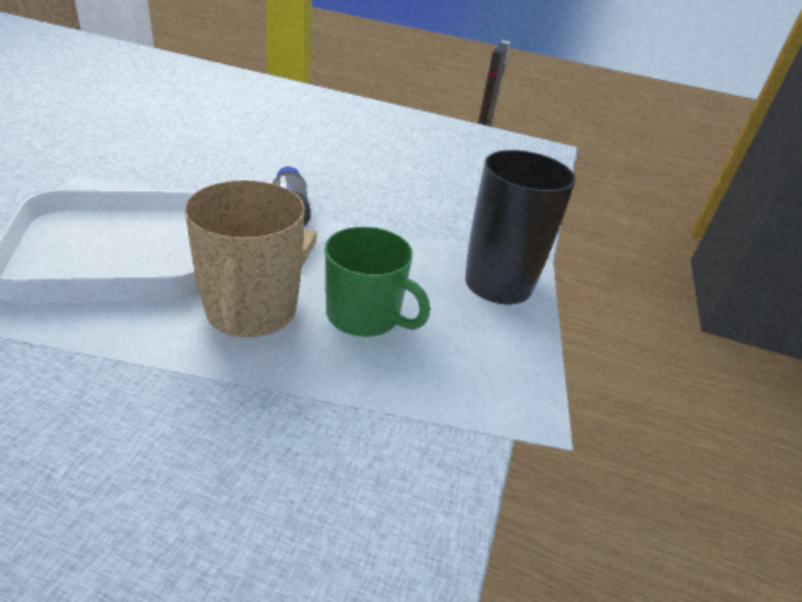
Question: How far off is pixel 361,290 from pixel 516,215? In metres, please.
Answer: Roughly 0.16 m

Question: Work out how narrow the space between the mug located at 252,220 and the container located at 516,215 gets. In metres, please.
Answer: Roughly 0.17 m

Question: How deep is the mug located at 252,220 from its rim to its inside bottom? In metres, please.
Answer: Roughly 0.11 m

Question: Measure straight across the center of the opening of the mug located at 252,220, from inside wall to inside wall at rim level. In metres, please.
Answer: Roughly 0.09 m

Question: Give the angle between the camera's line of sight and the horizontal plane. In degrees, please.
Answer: Roughly 38°

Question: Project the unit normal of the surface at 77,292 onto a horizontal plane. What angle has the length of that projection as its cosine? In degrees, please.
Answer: Roughly 0°

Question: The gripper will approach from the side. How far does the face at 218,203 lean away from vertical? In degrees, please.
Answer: Roughly 1°

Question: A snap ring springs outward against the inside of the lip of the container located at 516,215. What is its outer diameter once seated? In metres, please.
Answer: Roughly 0.08 m

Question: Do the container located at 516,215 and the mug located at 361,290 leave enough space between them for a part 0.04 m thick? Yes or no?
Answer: Yes

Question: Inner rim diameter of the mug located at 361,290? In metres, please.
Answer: Roughly 0.08 m

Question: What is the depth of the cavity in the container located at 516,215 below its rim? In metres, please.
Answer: Roughly 0.13 m

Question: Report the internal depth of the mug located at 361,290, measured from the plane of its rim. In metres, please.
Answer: Roughly 0.07 m

